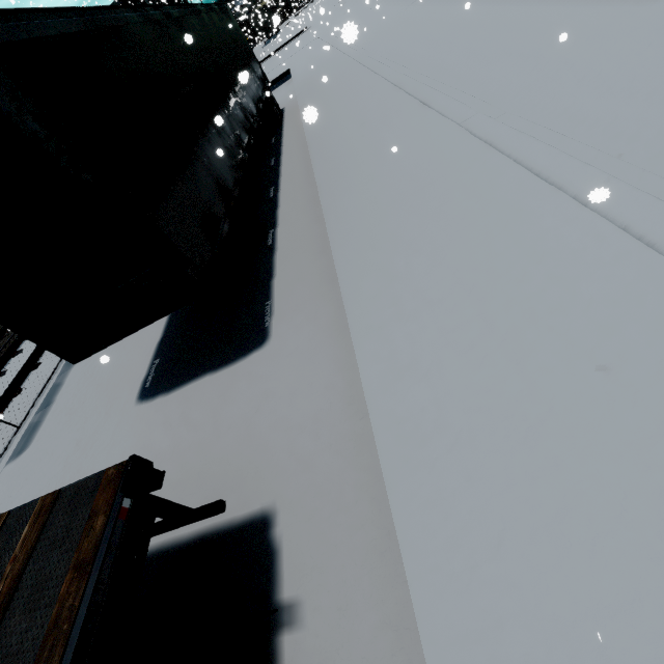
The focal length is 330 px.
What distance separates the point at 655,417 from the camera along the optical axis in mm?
1914

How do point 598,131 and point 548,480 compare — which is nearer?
point 548,480

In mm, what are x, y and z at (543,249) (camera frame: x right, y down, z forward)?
(1914, -748, 3010)

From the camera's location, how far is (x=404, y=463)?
2.44m

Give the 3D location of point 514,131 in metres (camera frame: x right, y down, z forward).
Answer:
(2.38, -2.62, 4.33)

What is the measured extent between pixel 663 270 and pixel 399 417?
2.18 meters

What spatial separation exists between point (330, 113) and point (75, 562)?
10.6 m

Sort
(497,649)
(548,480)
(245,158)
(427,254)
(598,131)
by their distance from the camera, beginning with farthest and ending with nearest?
(245,158) > (598,131) > (427,254) > (548,480) > (497,649)

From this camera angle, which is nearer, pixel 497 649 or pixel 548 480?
pixel 497 649

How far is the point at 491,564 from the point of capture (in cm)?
186

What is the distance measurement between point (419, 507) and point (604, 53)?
7032 millimetres

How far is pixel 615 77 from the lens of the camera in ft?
14.9

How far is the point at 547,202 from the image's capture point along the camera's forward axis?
333cm

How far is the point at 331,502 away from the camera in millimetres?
3000

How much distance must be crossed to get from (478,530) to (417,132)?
6100 mm

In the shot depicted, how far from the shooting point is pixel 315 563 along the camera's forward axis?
2742 millimetres

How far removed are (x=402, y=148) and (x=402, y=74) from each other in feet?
13.8

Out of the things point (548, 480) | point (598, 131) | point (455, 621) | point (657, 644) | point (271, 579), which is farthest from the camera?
point (598, 131)

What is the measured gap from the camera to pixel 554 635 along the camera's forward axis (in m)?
1.60

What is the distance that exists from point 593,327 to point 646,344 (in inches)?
12.0

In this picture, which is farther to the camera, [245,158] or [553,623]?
[245,158]

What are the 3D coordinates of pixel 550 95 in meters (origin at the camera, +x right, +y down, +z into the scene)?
(3.30, -3.57, 5.02)

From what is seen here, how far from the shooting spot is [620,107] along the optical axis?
13.4 ft
